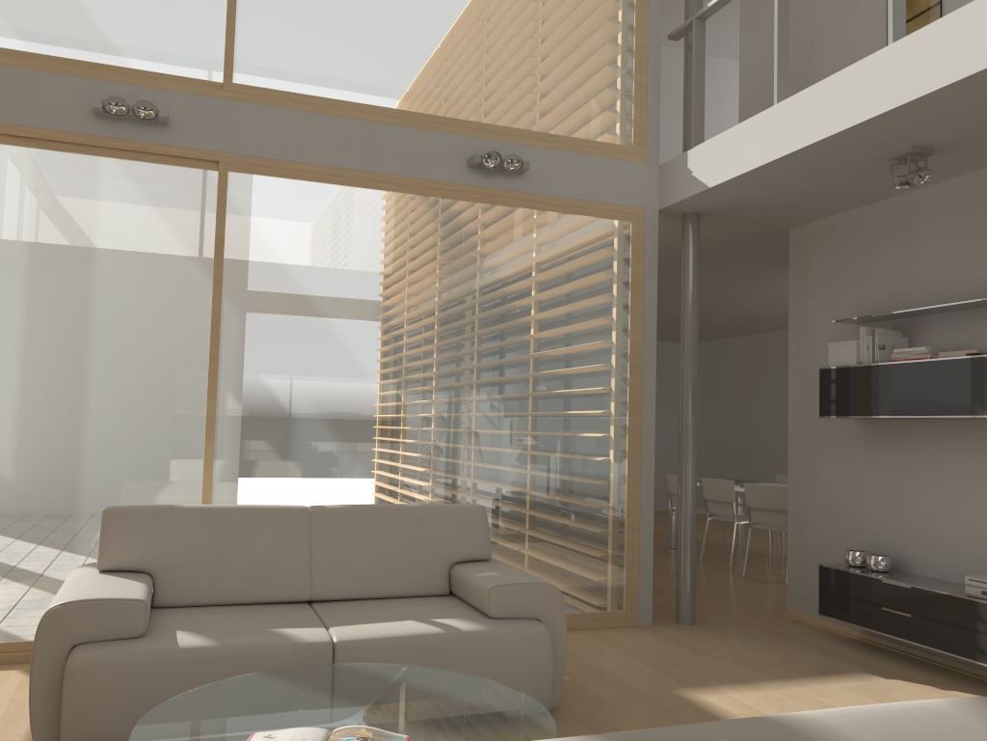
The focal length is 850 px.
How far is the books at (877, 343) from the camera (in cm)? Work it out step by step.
Endpoints: (860, 336), (899, 336)
Actual size ~ 23.7 cm
Size in pixels = 899 - 860 = 39 px
Depth = focal length * actual size / size in pixels = 850 * 23.7 / 39 = 516.5 cm
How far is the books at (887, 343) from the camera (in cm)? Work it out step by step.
Endpoints: (886, 329), (886, 362)
Actual size ~ 19.6 cm
Size in pixels = 362 - 329 = 33 px
Depth = focal length * actual size / size in pixels = 850 * 19.6 / 33 = 504.8 cm
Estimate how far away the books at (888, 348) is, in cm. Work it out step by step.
Endpoints: (875, 346), (908, 346)
Actual size ~ 19.4 cm
Size in pixels = 908 - 875 = 33 px
Depth = focal length * actual size / size in pixels = 850 * 19.4 / 33 = 499.7 cm
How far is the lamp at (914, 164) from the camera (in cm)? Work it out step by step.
Endpoints: (911, 145), (911, 187)
Actual size ~ 21.4 cm
Size in pixels = 187 - 145 = 42 px
Depth = focal length * actual size / size in pixels = 850 * 21.4 / 42 = 433.1 cm
